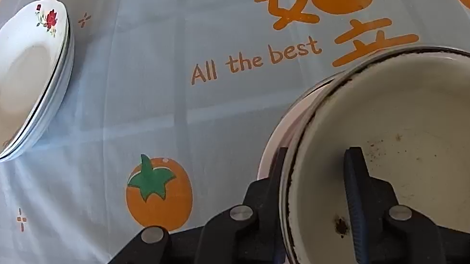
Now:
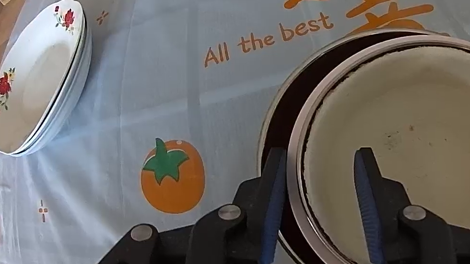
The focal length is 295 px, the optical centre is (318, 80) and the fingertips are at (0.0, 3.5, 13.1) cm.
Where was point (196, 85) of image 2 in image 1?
[183, 101]
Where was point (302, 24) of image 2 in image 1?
[291, 47]
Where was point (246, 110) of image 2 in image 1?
[234, 131]
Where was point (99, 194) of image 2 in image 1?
[81, 207]
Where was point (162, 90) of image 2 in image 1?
[148, 104]
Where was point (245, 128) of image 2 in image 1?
[233, 149]
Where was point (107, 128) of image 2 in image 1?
[90, 139]
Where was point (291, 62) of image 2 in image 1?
[279, 85]
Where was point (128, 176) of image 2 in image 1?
[113, 190]
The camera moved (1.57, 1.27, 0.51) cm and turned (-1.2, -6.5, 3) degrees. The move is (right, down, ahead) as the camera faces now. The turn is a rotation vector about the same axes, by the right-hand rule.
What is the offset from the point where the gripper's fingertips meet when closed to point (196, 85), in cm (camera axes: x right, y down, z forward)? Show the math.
Match in image 1: (183, 101)
Lens distortion: too large to triangulate
Depth ≈ 21.0 cm
Right of the camera ≈ -9.2 cm
Down from the camera ≈ 0.3 cm
Offset = (right, down, depth) − fingertips = (-9.2, 0.3, 21.0) − (0.0, 3.5, 13.1) = (-9.2, -3.2, 7.9) cm
Between the fingers? no
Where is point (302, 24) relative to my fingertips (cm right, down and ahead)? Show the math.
Match in image 1: (291, 47)
Lens distortion: small
Without the rotation = (291, 47) rotated by (1.2, 6.5, -3) degrees = (323, 41)
Shift in x = 323 − 302 = 21 px
Pixels from centre = 323 − 318 = 5 px
Depth = (focal length × move right − pixels from centre × move ahead) ÷ shift = (295 × 1.57 − 5 × 0.51) ÷ 21 = (463.15 − 2.55) ÷ 21 = 460.6 ÷ 21 = 21.9 cm
Right of the camera = (x − centre x) × depth ÷ focal length = (302 − 318) × 21.9 ÷ 295 = -1.2 cm
Down from the camera = (y − centre y) × depth ÷ focal length = (24 − 80) × 21.9 ÷ 295 = -4.2 cm
Offset = (right, down, depth) − fingertips = (-1.2, -4.2, 21.9) − (0.0, 3.5, 13.1) = (-1.2, -7.7, 8.8) cm
Between the fingers? no
